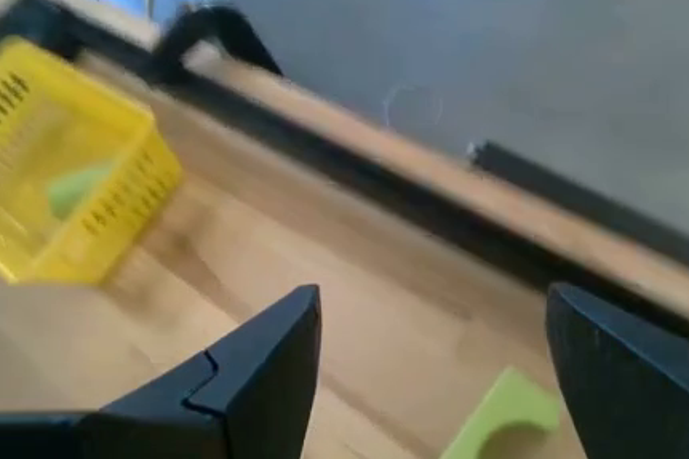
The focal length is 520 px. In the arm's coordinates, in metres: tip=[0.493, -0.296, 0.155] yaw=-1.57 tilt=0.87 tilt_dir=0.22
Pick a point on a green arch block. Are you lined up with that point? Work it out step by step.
Green arch block: pixel (473, 437)
Going straight down, the gripper lands at: (488, 395)
Gap right in the picture: about -0.007 m
Gap up in the picture: about -0.017 m
Picture right, in the arm's axes = (cos(yaw), sin(yaw)) = (cos(-1.57), sin(-1.57)) = (0.001, -1.000)
Picture up, in the arm's axes = (-sin(yaw), cos(yaw)) = (1.000, 0.001)
Move = gap right * picture right + gap up * picture up = -0.007 * (0.001, -1.000) + (-0.017) * (1.000, 0.001) = (-0.017, 0.007) m
Target = tip + move = (0.493, -0.296) + (-0.017, 0.007) = (0.476, -0.289) m
Length of the move = sqrt((-0.017)^2 + 0.007^2) = 0.018 m
Lined up (within 0.02 m)? 0.018 < 0.02, so yes
